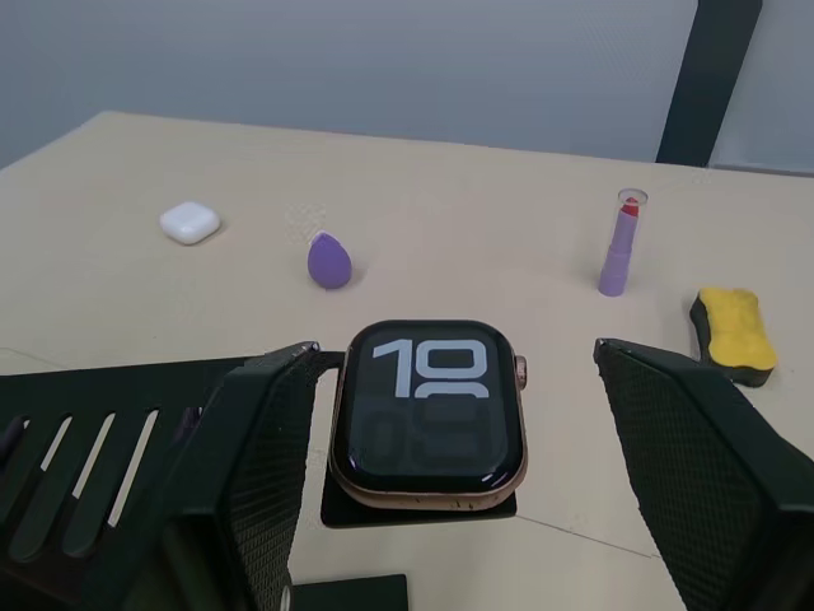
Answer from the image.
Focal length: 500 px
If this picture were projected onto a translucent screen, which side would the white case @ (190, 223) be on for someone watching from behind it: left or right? right
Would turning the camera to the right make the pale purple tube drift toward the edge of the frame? no
